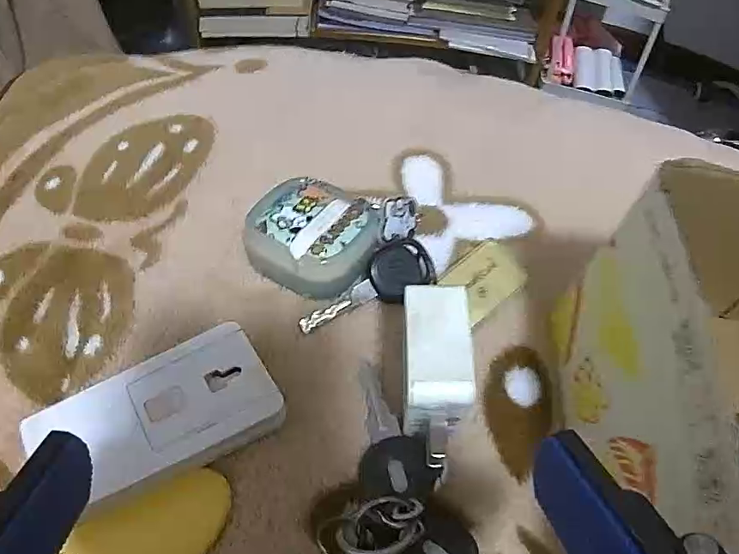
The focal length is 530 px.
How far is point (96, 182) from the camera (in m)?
0.306
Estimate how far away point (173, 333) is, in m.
0.239
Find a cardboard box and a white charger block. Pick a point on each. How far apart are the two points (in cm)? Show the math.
Cardboard box: at (738, 293), depth ≈ 21.2 cm
White charger block: at (442, 390), depth ≈ 17.8 cm
Difference in the image plane ≈ 18.0 cm
Depth difference = 21.2 − 17.8 = 3.4 cm
Distance = √(difference in the image plane² + depth difference²) = √(18.0² + 3.4²) = 18.3 cm
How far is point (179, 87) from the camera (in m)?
0.354
